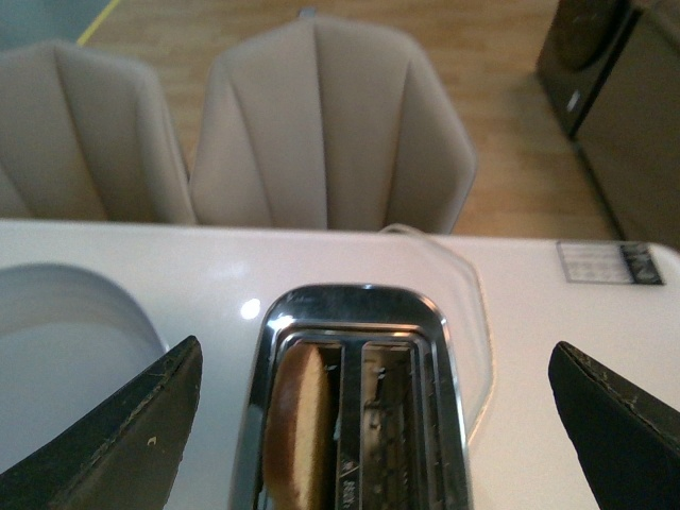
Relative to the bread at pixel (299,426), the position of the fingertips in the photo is higher.
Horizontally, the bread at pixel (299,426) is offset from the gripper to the left.
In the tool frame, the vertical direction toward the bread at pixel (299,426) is down.
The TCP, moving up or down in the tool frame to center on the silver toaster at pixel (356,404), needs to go 169 mm down.
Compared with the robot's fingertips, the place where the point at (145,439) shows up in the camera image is lower.
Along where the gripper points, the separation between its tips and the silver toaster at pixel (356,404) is 133 mm.
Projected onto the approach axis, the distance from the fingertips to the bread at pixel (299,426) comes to 95 mm.
